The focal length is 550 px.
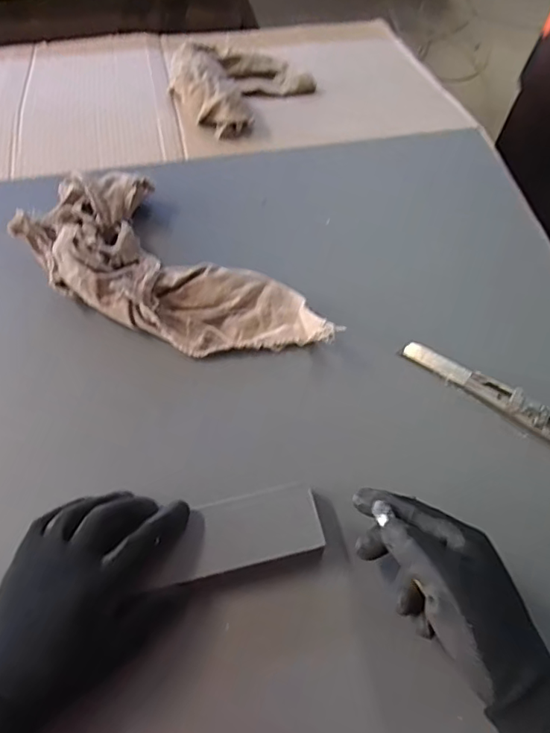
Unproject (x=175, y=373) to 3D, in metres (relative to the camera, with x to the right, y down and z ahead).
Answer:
(-0.087, 0.006, 0.483)

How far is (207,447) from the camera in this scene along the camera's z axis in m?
0.471

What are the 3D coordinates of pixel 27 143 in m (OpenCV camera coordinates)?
(-0.288, -0.260, 0.643)

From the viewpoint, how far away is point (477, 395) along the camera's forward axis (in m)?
0.473

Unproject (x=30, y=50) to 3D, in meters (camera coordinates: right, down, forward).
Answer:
(-0.352, -0.457, 0.799)

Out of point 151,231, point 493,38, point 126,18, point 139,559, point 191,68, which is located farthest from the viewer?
point 493,38

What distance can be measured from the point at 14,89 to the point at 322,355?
21.82 inches

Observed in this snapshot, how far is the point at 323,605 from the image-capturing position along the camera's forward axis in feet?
1.297

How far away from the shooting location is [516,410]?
45.9 cm

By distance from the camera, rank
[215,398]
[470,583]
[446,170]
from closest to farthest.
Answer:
[470,583], [215,398], [446,170]

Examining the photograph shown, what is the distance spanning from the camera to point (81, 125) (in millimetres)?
660

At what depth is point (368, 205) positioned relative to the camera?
0.752 metres

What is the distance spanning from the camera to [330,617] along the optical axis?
1.291 feet

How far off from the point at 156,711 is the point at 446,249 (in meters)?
0.638

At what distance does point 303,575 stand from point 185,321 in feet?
0.770

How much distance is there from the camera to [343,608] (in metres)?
0.395

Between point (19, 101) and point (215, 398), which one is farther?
point (19, 101)

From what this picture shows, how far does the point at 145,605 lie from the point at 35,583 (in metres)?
0.071

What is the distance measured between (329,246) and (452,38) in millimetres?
1784

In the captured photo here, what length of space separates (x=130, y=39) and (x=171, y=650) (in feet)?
2.709

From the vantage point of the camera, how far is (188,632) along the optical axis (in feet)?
1.235

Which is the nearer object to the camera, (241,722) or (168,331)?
(241,722)

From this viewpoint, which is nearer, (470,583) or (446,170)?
(470,583)
